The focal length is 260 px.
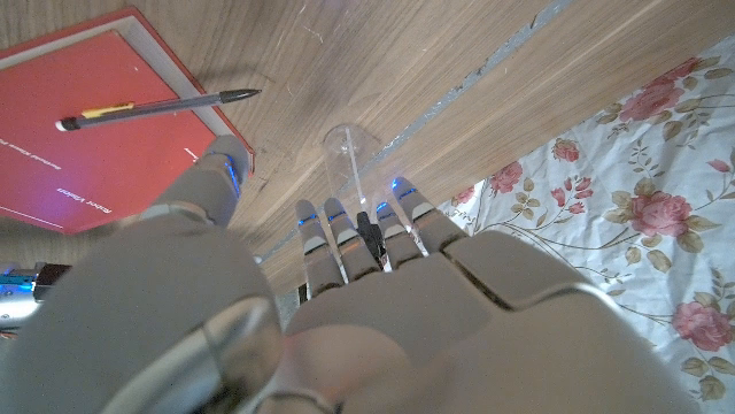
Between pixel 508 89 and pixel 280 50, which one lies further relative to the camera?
pixel 508 89

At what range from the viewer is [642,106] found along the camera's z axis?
0.377 metres

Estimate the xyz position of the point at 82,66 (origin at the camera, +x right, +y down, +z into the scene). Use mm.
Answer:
(-181, -87, 167)

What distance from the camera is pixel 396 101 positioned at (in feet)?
0.989

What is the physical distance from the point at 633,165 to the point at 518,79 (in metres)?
0.219

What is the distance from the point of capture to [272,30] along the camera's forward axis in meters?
0.209

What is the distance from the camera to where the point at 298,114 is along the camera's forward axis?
28.5 centimetres

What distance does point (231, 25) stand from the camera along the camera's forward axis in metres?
0.199

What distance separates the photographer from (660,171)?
0.344m

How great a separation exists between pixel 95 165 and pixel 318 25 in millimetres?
231

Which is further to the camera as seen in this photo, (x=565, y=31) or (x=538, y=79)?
(x=538, y=79)

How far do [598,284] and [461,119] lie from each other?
0.980ft

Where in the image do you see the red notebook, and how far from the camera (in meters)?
[79, 161], 0.227 meters

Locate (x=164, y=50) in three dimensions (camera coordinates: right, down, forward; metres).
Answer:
(-0.153, -0.116, 0.199)

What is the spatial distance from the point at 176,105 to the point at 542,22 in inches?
13.59

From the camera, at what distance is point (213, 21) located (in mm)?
195

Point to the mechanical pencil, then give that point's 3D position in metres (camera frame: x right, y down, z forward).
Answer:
(151,108), at (-0.161, -0.073, 0.196)

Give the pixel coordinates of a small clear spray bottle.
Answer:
[349,155]

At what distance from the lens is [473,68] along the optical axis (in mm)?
286

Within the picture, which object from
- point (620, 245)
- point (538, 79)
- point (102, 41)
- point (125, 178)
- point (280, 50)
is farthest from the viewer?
point (620, 245)
